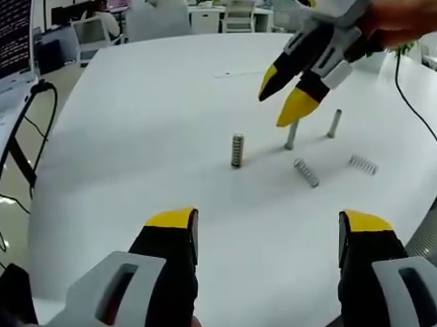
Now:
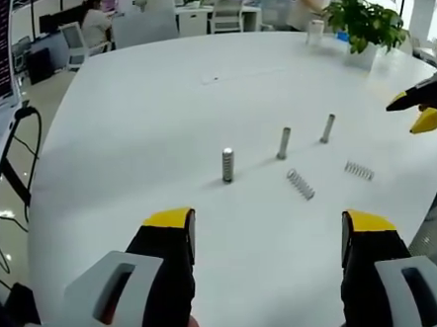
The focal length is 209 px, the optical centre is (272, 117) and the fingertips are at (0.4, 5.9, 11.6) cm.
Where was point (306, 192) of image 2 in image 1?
[311, 180]
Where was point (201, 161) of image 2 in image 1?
[210, 146]
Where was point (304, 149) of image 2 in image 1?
[310, 142]
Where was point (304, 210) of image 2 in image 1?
[308, 201]
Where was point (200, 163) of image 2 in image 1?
[209, 148]
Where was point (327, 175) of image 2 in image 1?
[332, 167]
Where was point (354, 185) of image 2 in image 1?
[358, 178]
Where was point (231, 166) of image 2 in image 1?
[241, 151]
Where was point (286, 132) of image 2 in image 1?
[294, 125]
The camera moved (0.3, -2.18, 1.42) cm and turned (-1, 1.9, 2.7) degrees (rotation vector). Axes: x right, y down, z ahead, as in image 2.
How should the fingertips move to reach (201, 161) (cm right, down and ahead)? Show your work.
Match in image 1: (210, 146)
Lens distortion: too large to triangulate
Depth by eye ~ 31.5 cm
Right of the camera ~ -11.4 cm
Down from the camera ~ 7.0 cm
Offset = (right, down, depth) - fingertips = (-11.4, 7.0, 31.5) - (0.4, 5.9, 11.6) = (-11.8, 1.1, 19.9) cm
Is that point where the fingertips would close? no
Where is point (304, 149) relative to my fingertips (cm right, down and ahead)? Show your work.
Match in image 1: (310, 142)
Lens distortion: too large to triangulate
Depth by eye ~ 37.0 cm
Right of the camera = (x - centre x) * depth / focal length = (304 - 272) * 37.0 / 209 = 5.7 cm
Down from the camera = (y - centre y) * depth / focal length = (149 - 117) * 37.0 / 209 = 5.7 cm
Offset = (right, down, depth) - fingertips = (5.7, 5.7, 37.0) - (0.4, 5.9, 11.6) = (5.3, -0.2, 25.4) cm
Is that point where the fingertips would close? no
